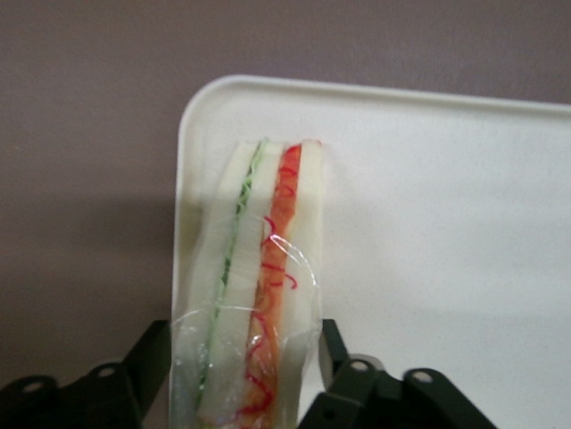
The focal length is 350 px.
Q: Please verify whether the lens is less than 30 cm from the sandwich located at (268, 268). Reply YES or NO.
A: YES.
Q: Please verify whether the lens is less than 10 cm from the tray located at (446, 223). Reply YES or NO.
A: NO.
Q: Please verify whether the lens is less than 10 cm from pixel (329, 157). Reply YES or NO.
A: NO.
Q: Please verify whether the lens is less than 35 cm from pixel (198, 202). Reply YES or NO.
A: YES.
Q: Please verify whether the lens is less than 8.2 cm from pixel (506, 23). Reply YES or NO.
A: NO.
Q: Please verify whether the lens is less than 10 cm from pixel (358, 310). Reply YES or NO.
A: NO.
